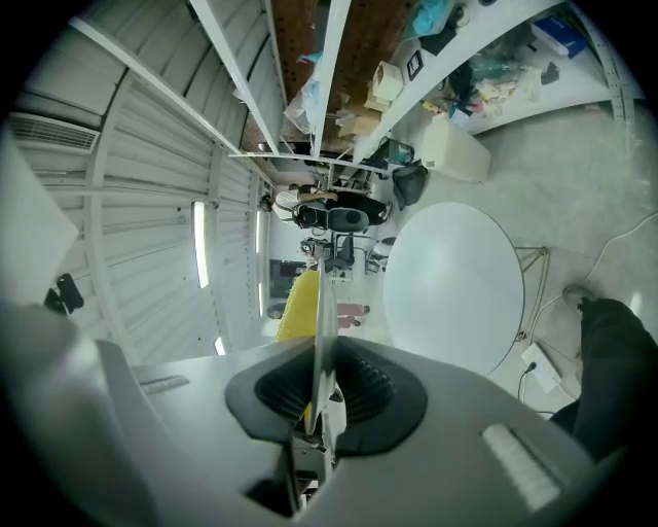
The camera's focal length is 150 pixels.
How far off is the surface at (350, 234) from whoever took this picture? Tell me briefly.

Somewhere near 2.01 m.

depth check: the surface at (207, 186) vs the surface at (244, 232), which is farther
Answer in a sentence.

The surface at (244, 232) is further away.

Please tell me the depth of the surface at (325, 147) as seen from the camera. Tell me briefly.

2.19 m, roughly.

Is the surface at (345, 255) located more distant from the camera compared to the surface at (242, 186)? Yes or no?

no

